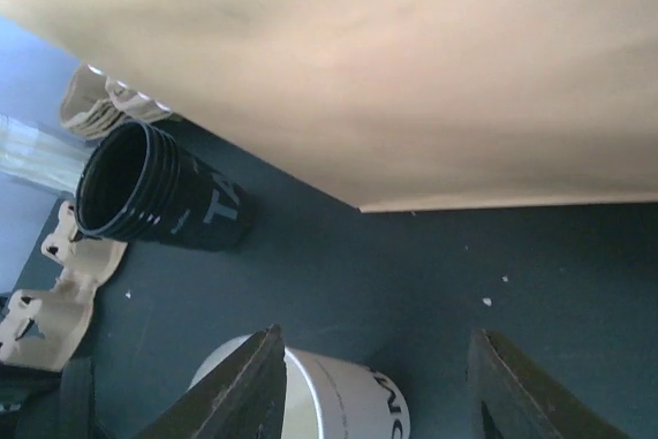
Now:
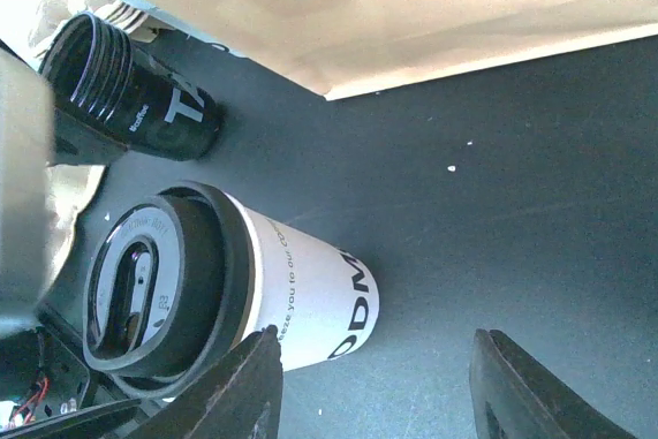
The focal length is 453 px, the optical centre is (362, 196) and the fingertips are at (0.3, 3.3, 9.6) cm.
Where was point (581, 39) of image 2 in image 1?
[615, 196]
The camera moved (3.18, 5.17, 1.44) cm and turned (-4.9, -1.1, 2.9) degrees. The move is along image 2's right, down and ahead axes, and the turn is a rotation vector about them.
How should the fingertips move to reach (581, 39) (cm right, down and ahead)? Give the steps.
In image 1: (615, 196)
Lens distortion: small
With the camera's turn undone = (615, 196) rotated by (4.9, 1.1, -2.9) degrees = (626, 144)
Disparity in y = 144 - 39 = 105 px
Pixels from centre = 144 - 196 = -52 px
Depth = (focal length * move down - pixels from centre * move ahead) / disparity = (453 * 5.17 - (-52) * 1.44) / 105 = (2342.01 - (-74.88)) / 105 = 2416.89 / 105 = 23.0 cm
Right of the camera = (x - centre x) * depth / focal length = (581 - 362) * 23.0 / 453 = 11.1 cm
Down from the camera = (y - centre y) * depth / focal length = (39 - 196) * 23.0 / 453 = -8.0 cm
Offset = (right, down, depth) - fingertips = (11.1, -8.0, 23.0) - (0.3, 3.3, 9.6) = (10.8, -11.3, 13.4) cm
Between the fingers? no
